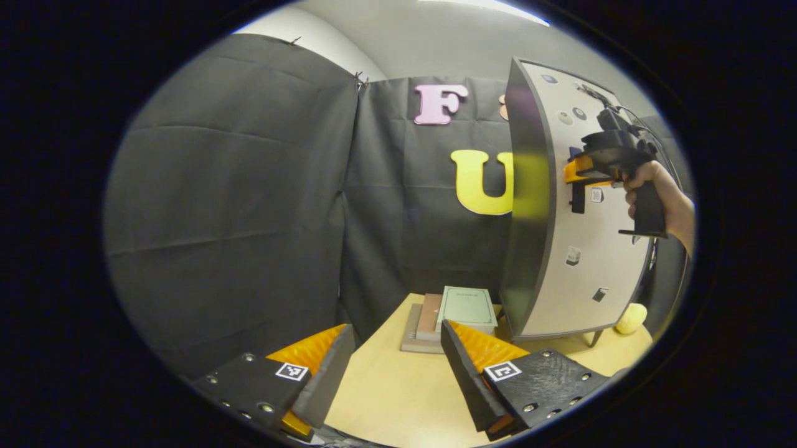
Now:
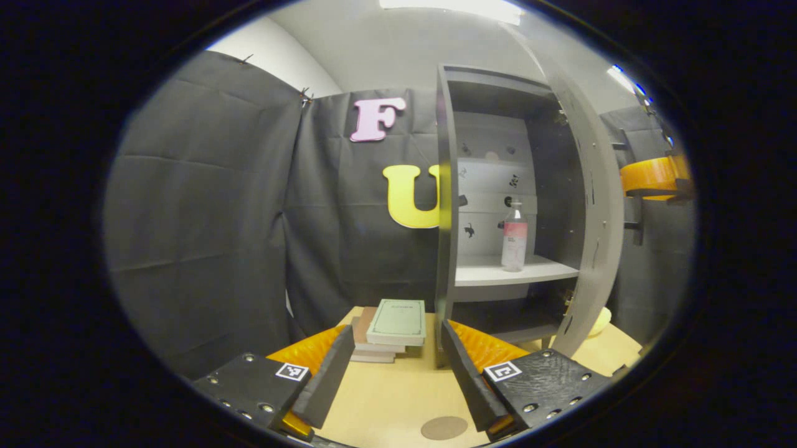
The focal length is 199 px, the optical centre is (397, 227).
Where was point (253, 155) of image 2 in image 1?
[312, 135]
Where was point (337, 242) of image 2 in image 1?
[399, 225]
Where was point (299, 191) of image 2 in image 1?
[361, 172]
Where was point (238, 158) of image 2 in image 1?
[296, 138]
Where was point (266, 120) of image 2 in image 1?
[323, 102]
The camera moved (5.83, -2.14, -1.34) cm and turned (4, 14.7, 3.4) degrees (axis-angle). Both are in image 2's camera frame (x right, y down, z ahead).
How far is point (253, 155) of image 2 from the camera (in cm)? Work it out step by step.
Match in image 1: (312, 135)
Lens distortion: too large to triangulate
Depth ≈ 66.3 cm
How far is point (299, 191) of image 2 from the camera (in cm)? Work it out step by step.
Match in image 1: (361, 172)
Lens distortion: too large to triangulate
Depth ≈ 85.7 cm
